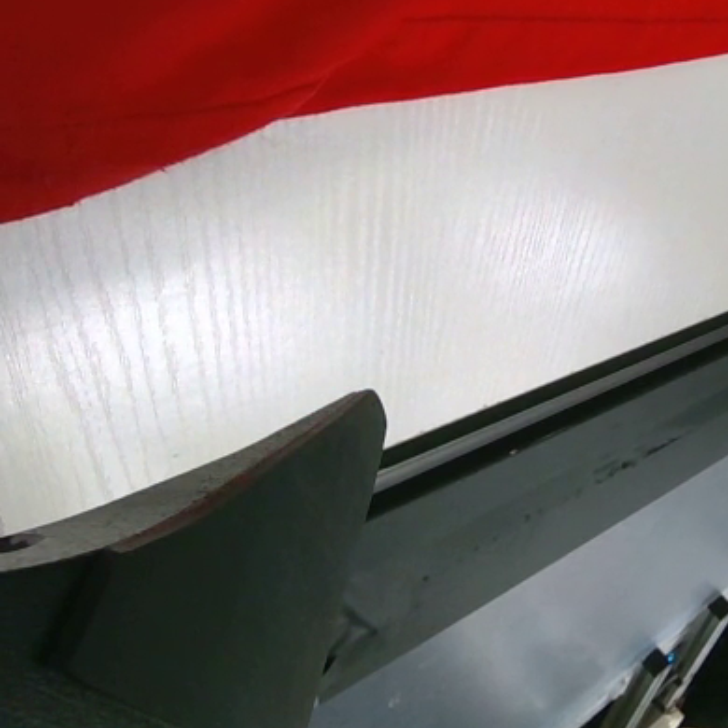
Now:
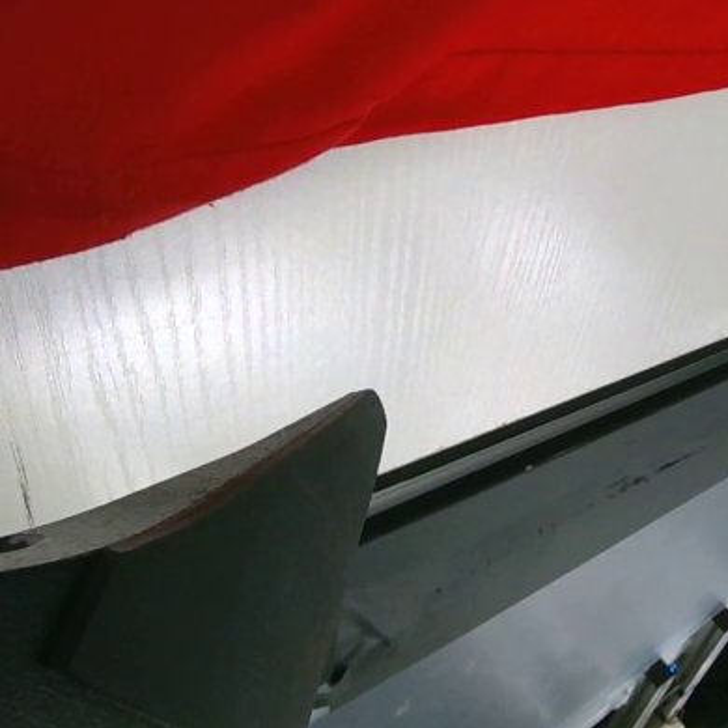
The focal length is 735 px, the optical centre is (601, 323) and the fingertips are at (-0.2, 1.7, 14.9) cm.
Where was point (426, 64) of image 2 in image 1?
[385, 26]
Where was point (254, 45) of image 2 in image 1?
[201, 3]
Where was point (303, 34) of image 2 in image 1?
out of view
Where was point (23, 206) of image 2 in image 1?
out of view
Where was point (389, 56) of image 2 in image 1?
[345, 17]
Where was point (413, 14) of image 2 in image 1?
out of view
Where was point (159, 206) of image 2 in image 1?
[107, 170]
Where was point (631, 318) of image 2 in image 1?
[612, 297]
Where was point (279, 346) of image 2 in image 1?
[247, 325]
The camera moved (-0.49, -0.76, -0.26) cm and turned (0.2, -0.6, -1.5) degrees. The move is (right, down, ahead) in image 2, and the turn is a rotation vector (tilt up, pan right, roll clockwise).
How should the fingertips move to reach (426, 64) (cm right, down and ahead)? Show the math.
Same point in image 1: (385, 26)
Lens distortion: small
Without the rotation = (385, 26) rotated by (-0.2, 0.6, 1.5) degrees = (401, 24)
Disparity in y = 24 − 64 = -40 px
Pixels from centre = 24 − 323 = -299 px
Depth = (focal length × move down − pixels from centre × move ahead) ÷ disparity = (735 × (-0.76) − (-299) × (-0.26)) ÷ (-40) = (-558.6 − 77.74) ÷ (-40) = -636.34 ÷ (-40) = 15.9 cm
Right of the camera = (x − centre x) × depth ÷ focal length = (426 − 601) × 15.9 ÷ 735 = -3.8 cm
Down from the camera = (y − centre y) × depth ÷ focal length = (64 − 323) × 15.9 ÷ 735 = -5.6 cm
From the fingertips = (right, down, depth) − fingertips = (-3.8, -5.6, 15.9) − (-0.2, 1.7, 14.9) = (-3.6, -7.3, 1.0) cm
Between the fingers? no
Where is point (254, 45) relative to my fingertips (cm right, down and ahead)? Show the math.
Same point in image 1: (201, 3)
Lens distortion: small
Without the rotation = (201, 3) rotated by (-0.2, 0.6, 1.5) degrees = (220, -2)
Disparity in y = -2 − 45 = -47 px
Pixels from centre = -2 − 323 = -325 px
Depth = (focal length × move down − pixels from centre × move ahead) ÷ disparity = (735 × (-0.76) − (-325) × (-0.26)) ÷ (-47) = (-558.6 − 84.5) ÷ (-47) = -643.1 ÷ (-47) = 13.7 cm
Right of the camera = (x − centre x) × depth ÷ focal length = (254 − 601) × 13.7 ÷ 735 = -6.5 cm
Down from the camera = (y − centre y) × depth ÷ focal length = (45 − 323) × 13.7 ÷ 735 = -5.2 cm
From the fingertips = (right, down, depth) − fingertips = (-6.5, -5.2, 13.7) − (-0.2, 1.7, 14.9) = (-6.3, -6.9, -1.2) cm
Between the fingers? no
